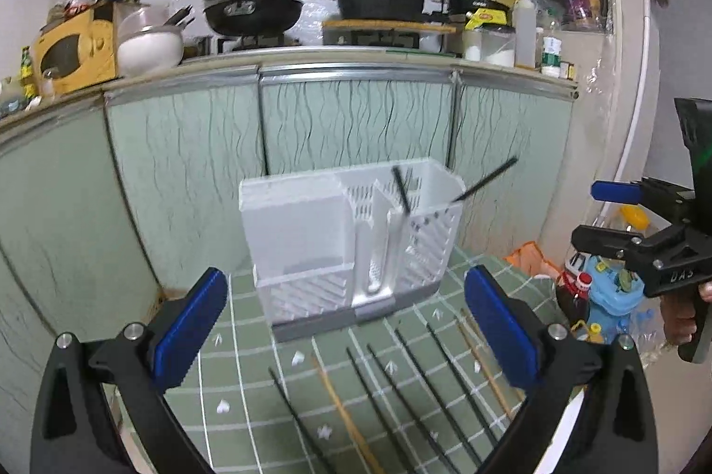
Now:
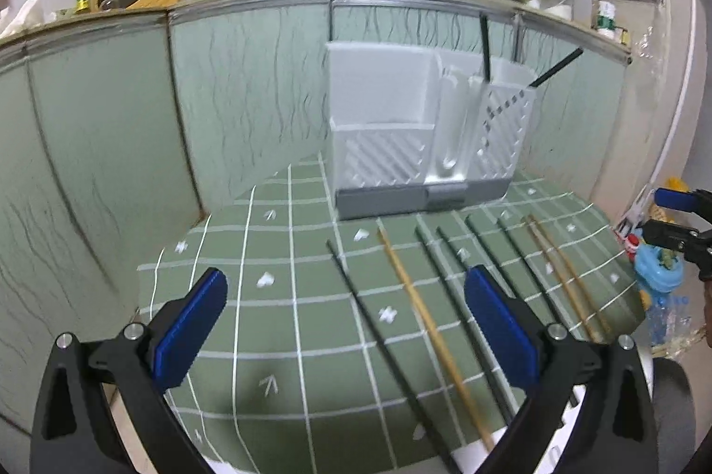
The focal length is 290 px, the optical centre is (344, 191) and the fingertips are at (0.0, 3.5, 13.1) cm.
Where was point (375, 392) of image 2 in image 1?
out of view
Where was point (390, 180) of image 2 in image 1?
[318, 309]
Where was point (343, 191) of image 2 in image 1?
[275, 325]
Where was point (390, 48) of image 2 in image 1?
[303, 194]
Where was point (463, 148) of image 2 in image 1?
[388, 270]
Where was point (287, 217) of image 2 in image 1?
[232, 341]
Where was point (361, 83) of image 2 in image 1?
[277, 235]
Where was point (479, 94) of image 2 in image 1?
[399, 225]
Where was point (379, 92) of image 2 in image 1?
[296, 240]
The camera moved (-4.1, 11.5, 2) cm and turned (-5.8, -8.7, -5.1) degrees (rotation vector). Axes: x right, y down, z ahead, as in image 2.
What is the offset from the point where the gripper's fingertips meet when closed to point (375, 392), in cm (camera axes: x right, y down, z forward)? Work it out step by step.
Match in image 1: out of view, so can't triangulate
Depth ≈ 16.3 cm
Right of the camera ≈ 2.1 cm
Down from the camera ≈ 13.8 cm
Offset = (right, down, depth) - fingertips = (2.1, 13.8, 16.3) - (0.0, 3.5, 13.1) = (2.1, 10.3, 3.2) cm
Would closing now pinch that exact spot? no
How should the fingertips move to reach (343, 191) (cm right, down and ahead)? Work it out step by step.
Match in image 1: (275, 325)
Lens distortion: too large to triangulate
Depth ≈ 30.4 cm
Right of the camera = (x - centre x) * depth / focal length = (343 - 344) * 30.4 / 290 = -0.1 cm
Down from the camera = (y - centre y) * depth / focal length = (191 - 191) * 30.4 / 290 = 0.0 cm
Offset = (right, down, depth) - fingertips = (-0.1, 0.0, 30.4) - (0.0, 3.5, 13.1) = (-0.1, -3.5, 17.3) cm
Would closing now pinch that exact spot? no
